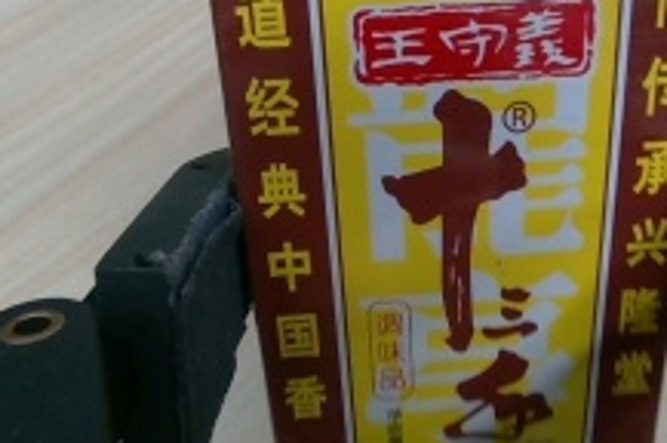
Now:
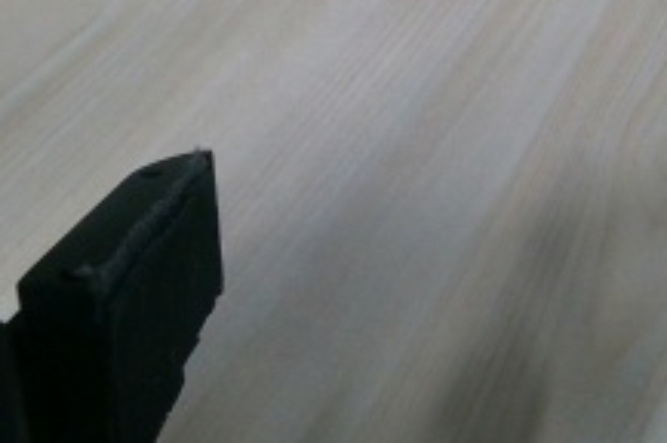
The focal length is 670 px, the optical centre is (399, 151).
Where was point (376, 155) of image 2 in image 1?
hidden
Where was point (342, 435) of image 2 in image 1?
out of view
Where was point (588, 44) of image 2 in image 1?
out of view
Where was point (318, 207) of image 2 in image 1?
hidden
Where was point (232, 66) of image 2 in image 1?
hidden
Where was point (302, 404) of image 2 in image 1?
out of view
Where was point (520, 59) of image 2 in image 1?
out of view
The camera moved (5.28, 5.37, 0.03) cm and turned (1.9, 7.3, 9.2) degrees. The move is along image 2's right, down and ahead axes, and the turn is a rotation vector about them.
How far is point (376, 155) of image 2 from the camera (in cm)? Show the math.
Same point in image 1: hidden, so can't triangulate
Depth ≈ 16.8 cm
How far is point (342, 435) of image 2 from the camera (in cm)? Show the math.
Same point in image 1: out of view, so can't triangulate
Depth ≈ 13.3 cm
